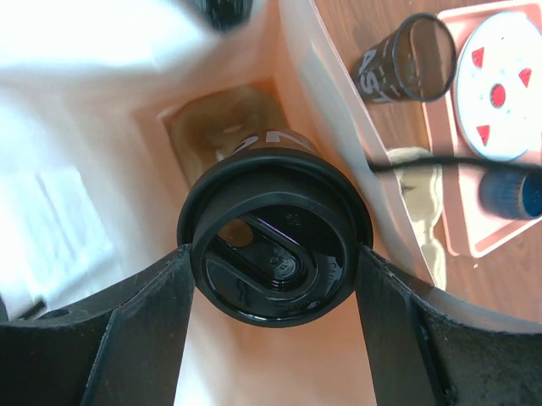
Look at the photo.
From where the picture was taken, the takeout coffee seen at (275, 249) is about 140 millimetres away.
The distance between the lens and the point at (205, 216) is 134 millimetres.
From the lens, the point at (417, 353) is about 81 millimetres away.
Comparing the point at (209, 229) and the point at (526, 35), the smaller distance from the camera belongs to the point at (209, 229).
When the point at (505, 76) and the point at (84, 379) are compared by camera distance, the farther is the point at (505, 76).
From the lens, the point at (214, 180) is about 138 millimetres away.
The direct distance between the point at (505, 76) and the takeout coffee seen at (275, 249) works out to 528 millimetres.
The actual distance between the point at (205, 216) and the point at (526, 35) is close to 590 millimetres.
